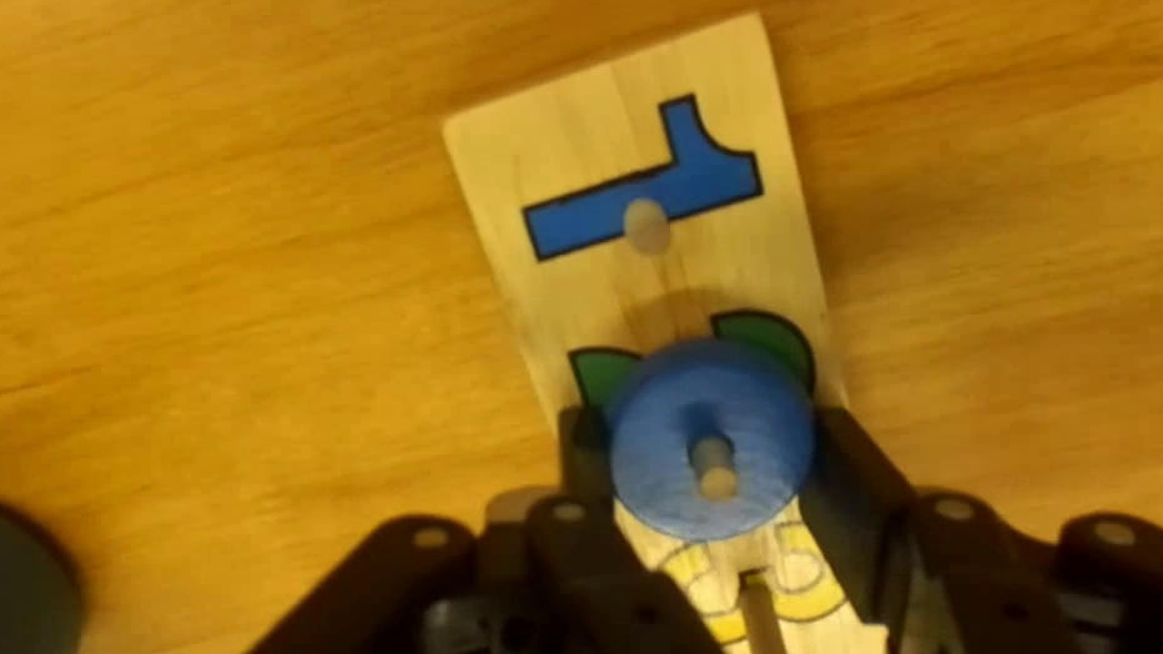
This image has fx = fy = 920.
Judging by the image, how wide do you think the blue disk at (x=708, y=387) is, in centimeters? Roughly 3.4 centimeters.
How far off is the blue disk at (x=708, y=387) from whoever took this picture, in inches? 5.9 inches from the camera.
